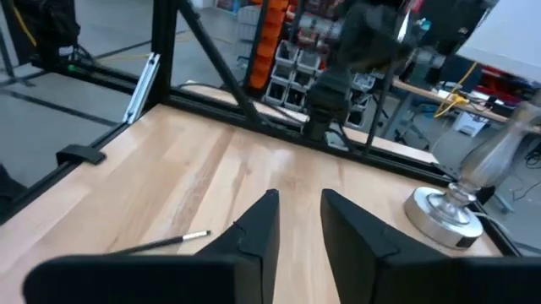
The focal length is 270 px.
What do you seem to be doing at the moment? My empty gripper is over a wooden tabletop, perhaps about to handle something on it, but the exact task isn't clear.
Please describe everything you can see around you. My dark gripper fingers are above a light wooden tabletop with a thin dark pen-like object lying on it and a shiny silver base with a glass-like stem at the right. A black metal frame runs along the table's edges. Behind it are orange and grey storage bins, a cluttered desk with a yellow cable, and a grey floor.
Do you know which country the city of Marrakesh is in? Morocco.
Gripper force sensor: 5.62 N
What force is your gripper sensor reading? My gripper force sensor reads 5.62 N.
From the camera, how far is point (68,90)? Measure in cm. Roughly is fine. 208
How far is the lamp at (461,207) away from point (501,140)? Measure in cm. Roughly is fine. 13
I need to know which of point (482,40) and point (453,164) is farther from the camera. point (453,164)
Distance from camera: which is greater, point (410,195) or point (40,78)? point (40,78)
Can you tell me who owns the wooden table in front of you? I can't tell from the photo.
